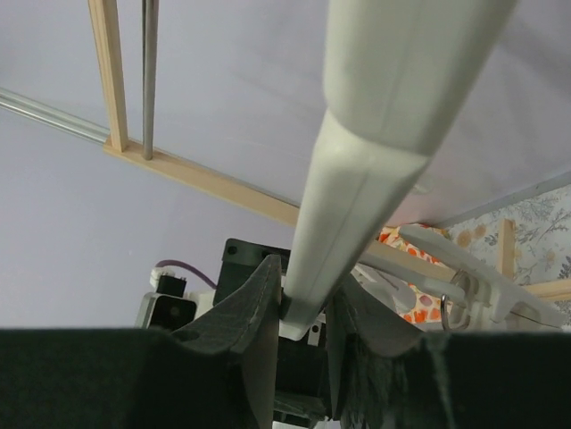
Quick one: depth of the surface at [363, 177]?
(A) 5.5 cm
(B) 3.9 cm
A
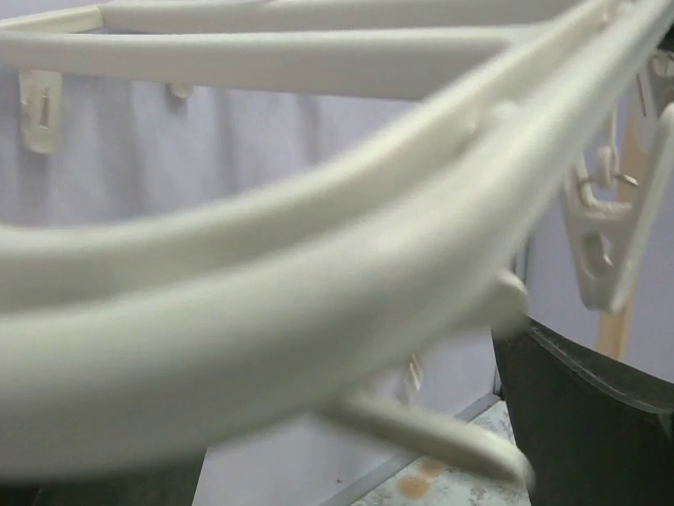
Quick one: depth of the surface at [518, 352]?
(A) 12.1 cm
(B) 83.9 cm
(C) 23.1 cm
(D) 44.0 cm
A
